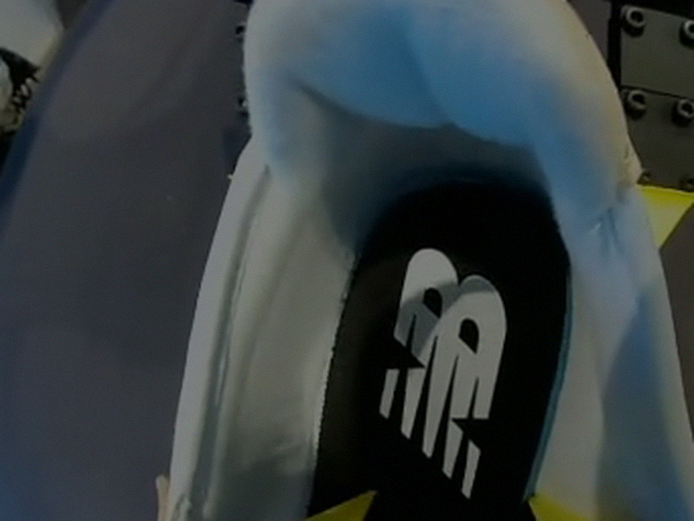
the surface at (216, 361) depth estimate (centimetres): 7
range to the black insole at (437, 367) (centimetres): 10
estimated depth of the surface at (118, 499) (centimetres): 17
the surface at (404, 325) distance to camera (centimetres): 11
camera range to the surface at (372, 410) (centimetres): 11
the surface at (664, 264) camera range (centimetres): 12
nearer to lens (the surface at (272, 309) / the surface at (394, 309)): surface at (272, 309)
